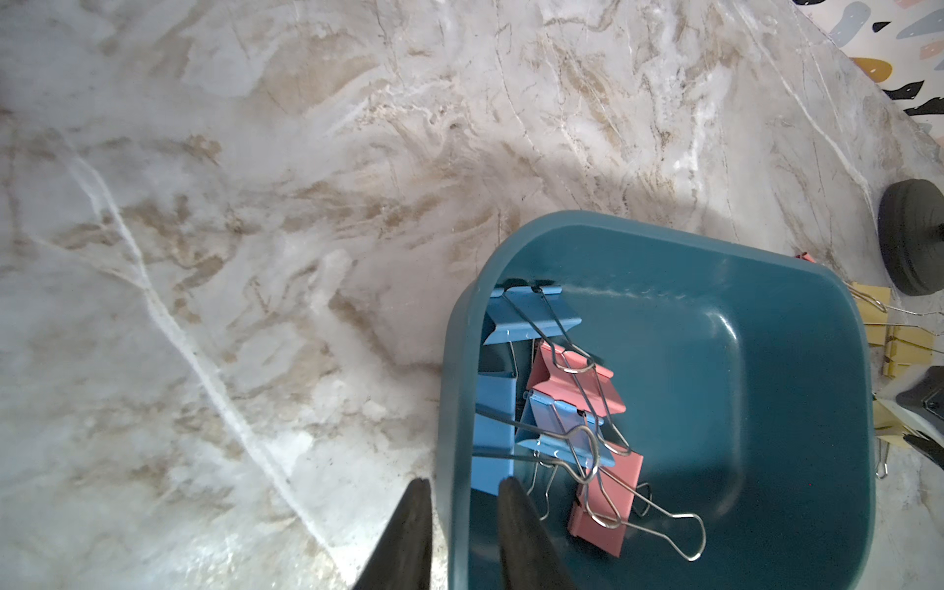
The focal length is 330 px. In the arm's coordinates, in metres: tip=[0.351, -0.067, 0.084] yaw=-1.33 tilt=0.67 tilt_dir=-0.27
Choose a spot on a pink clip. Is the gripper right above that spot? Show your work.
Pink clip: pixel (548, 379)
Going straight down, the gripper lands at: (413, 428)
Error right in the image ≈ 0.065 m
Error up in the image ≈ 0.021 m
Image right, in the arm's axes = (cos(yaw), sin(yaw)) = (cos(-1.33), sin(-1.33)) = (0.238, -0.971)
Image up, in the arm's axes = (-sin(yaw), cos(yaw)) = (0.971, 0.238)
Move = error right × image right + error up × image up = 0.065 × (0.238, -0.971) + 0.021 × (0.971, 0.238) = (0.036, -0.058) m
Target = tip + move = (0.351, -0.067) + (0.036, -0.058) = (0.387, -0.125) m
Distance to move = √(0.036² + (-0.058)²) = 0.068 m
Lined up (within 0.02 m)? 0.068 ≥ 0.02, so no
